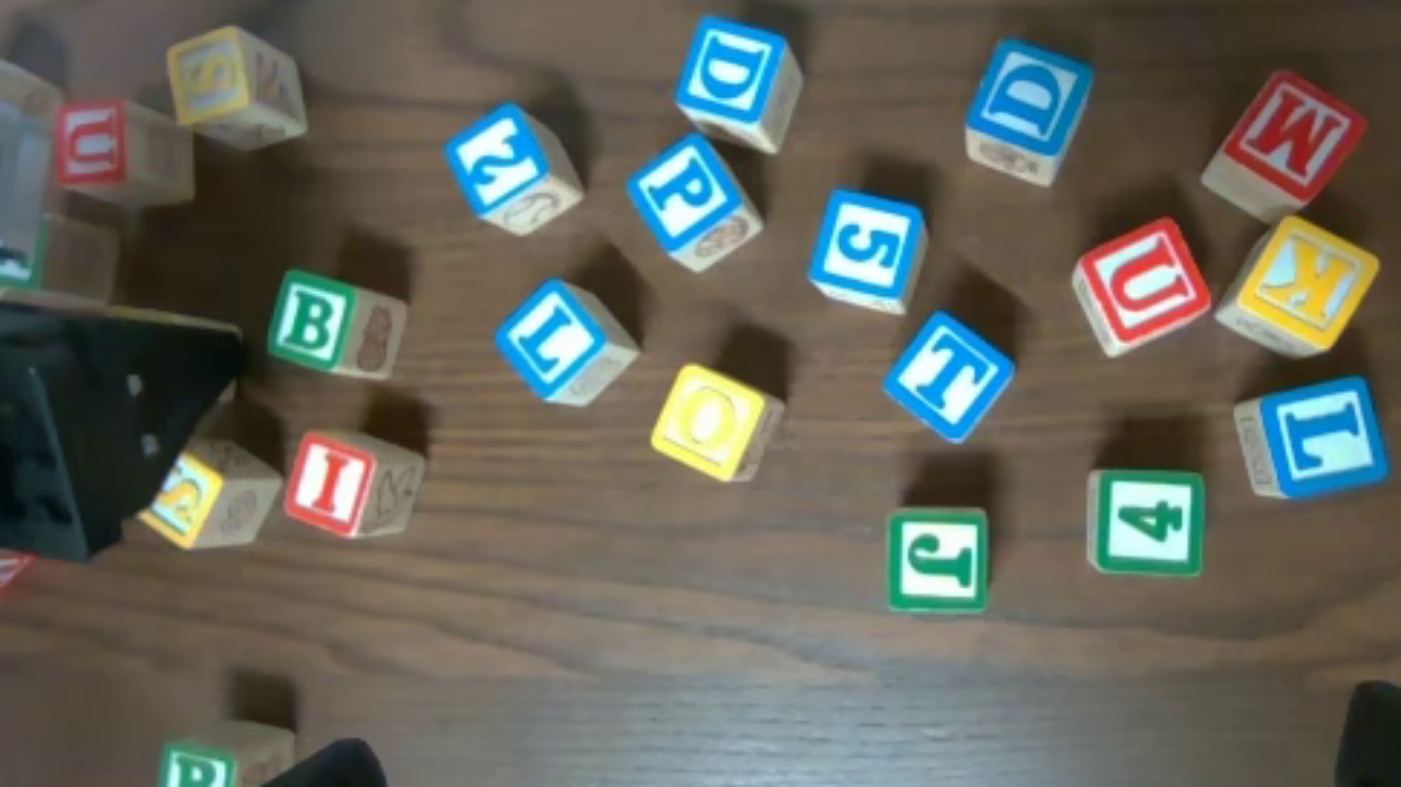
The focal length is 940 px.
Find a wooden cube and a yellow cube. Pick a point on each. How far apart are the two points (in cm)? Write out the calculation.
Wooden cube: pixel (358, 474), depth ≈ 31.9 cm
Yellow cube: pixel (1307, 278), depth ≈ 27.1 cm
Difference across the image ≈ 30.6 cm
Depth difference = 31.9 - 27.1 = 4.8 cm
Distance = √(difference across the image² + depth difference²) = √(30.6² + 4.8²) = 31.0 cm
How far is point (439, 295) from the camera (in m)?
0.348
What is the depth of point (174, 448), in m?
0.316
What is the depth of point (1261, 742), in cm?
29.9
